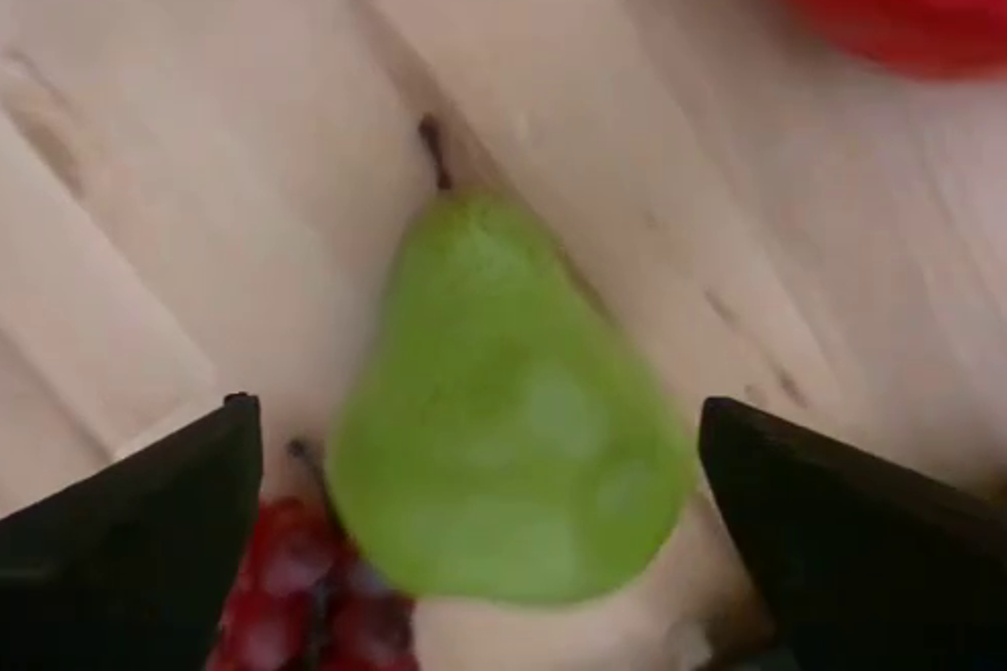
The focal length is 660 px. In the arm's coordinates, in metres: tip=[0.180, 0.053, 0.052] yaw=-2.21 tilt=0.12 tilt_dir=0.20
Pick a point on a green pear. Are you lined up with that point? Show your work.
Green pear: pixel (508, 427)
Where the gripper would land: (491, 403)
Gap right in the picture ≈ 0.003 m
Gap up in the picture ≈ -0.004 m
Picture right, in the arm's axes = (cos(yaw), sin(yaw)) = (cos(-2.21), sin(-2.21)) = (-0.597, -0.803)
Picture up, in the arm's axes = (-sin(yaw), cos(yaw)) = (0.803, -0.597)
Move = gap right × picture right + gap up × picture up = 0.003 × (-0.597, -0.803) + (-0.004) × (0.803, -0.597) = (-0.005, 0.000) m
New position = tip + move = (0.180, 0.053) + (-0.005, 0.000) = (0.175, 0.053) m
Distance to move = √((-0.005)² + 0.000²) = 0.005 m
Lined up (within 0.02 m)? 0.005 < 0.02, so yes
